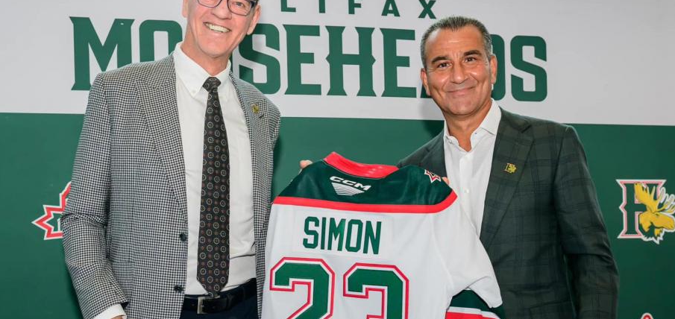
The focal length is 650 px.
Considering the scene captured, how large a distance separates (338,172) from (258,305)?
446mm

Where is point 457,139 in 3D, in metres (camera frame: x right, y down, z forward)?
(0.39, -0.07, 2.10)

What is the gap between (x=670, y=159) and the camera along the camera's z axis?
11.4 ft

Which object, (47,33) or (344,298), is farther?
(47,33)

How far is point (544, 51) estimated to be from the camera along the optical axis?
3.40m

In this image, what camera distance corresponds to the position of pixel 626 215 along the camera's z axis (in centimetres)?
339

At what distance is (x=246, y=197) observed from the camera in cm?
187

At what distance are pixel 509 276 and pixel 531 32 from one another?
1896 mm

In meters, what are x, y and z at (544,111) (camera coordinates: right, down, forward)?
(1.08, -0.25, 3.37)

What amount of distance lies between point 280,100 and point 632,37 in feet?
6.33

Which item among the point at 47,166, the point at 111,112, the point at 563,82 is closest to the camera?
the point at 111,112

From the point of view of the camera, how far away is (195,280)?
1751 mm

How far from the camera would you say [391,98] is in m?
3.21

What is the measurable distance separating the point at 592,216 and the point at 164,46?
2057 millimetres

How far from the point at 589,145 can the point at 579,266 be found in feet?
5.56

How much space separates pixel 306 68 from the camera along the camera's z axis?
3.13 metres

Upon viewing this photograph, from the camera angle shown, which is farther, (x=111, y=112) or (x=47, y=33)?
(x=47, y=33)

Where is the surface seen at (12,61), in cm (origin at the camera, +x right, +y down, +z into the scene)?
(-143, -43, 286)

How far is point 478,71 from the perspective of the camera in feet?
6.58

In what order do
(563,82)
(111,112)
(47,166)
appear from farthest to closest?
(563,82) → (47,166) → (111,112)

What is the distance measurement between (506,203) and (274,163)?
1.45m

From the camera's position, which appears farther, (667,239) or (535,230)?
(667,239)

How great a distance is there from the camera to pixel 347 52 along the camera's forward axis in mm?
3169
